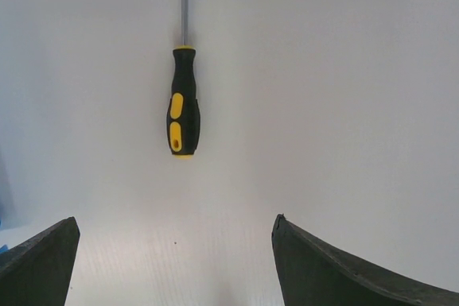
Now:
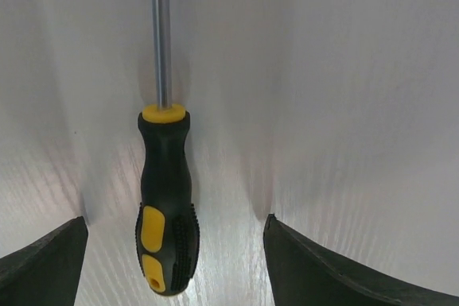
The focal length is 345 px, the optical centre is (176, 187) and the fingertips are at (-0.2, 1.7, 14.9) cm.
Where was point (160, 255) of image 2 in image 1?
[179, 120]
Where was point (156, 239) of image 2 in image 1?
[178, 110]
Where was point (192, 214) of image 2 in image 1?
[196, 103]
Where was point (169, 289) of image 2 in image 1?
[183, 147]
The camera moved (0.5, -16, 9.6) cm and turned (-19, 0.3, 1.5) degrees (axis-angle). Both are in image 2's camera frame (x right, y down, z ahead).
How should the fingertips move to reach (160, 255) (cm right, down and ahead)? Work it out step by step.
Same point in image 1: (179, 120)
Lens distortion: small
With the camera's turn undone = (179, 120) rotated by (19, -0.3, -1.5) degrees = (174, -12)
Disparity in y = -12 - 255 = -267 px
Pixels from centre = -12 - 187 = -199 px
Depth = (focal length · move down - pixels from centre · move ahead) / disparity = (345 · (-16) - (-199) · 9.6) / (-267) = (-5520 - (-1910.4)) / (-267) = -3609.6 / (-267) = 13.5 cm
Right of the camera = (x - centre x) · depth / focal length = (160 - 176) · 13.5 / 345 = -0.6 cm
Down from the camera = (y - centre y) · depth / focal length = (255 - 187) · 13.5 / 345 = 2.7 cm
From the fingertips = (right, down, depth) - fingertips = (-0.6, 2.7, 13.5) - (-0.2, 1.7, 14.9) = (-0.4, 1.0, -1.4) cm
Is that point where the fingertips would close? yes
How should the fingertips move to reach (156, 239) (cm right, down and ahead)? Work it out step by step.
Same point in image 1: (178, 110)
Lens distortion: small
With the camera's turn undone = (178, 110) rotated by (19, -0.3, -1.5) degrees = (172, -25)
Disparity in y = -25 - 239 = -264 px
Pixels from centre = -25 - 187 = -212 px
Depth = (focal length · move down - pixels from centre · move ahead) / disparity = (345 · (-16) - (-212) · 9.6) / (-264) = (-5520 - (-2035.2)) / (-264) = -3484.8 / (-264) = 13.2 cm
Right of the camera = (x - centre x) · depth / focal length = (156 - 176) · 13.2 / 345 = -0.8 cm
Down from the camera = (y - centre y) · depth / focal length = (239 - 187) · 13.2 / 345 = 2.0 cm
From the fingertips = (right, down, depth) - fingertips = (-0.8, 2.0, 13.2) - (-0.2, 1.7, 14.9) = (-0.6, 0.3, -1.7) cm
Is that point where the fingertips would close? maybe
